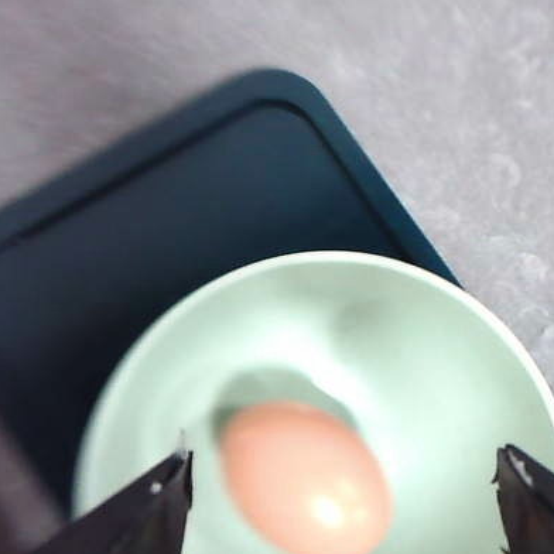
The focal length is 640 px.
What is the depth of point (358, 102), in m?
0.268
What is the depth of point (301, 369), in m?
0.241
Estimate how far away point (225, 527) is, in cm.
22.7
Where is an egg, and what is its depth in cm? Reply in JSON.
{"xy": [307, 482], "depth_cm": 21.1}
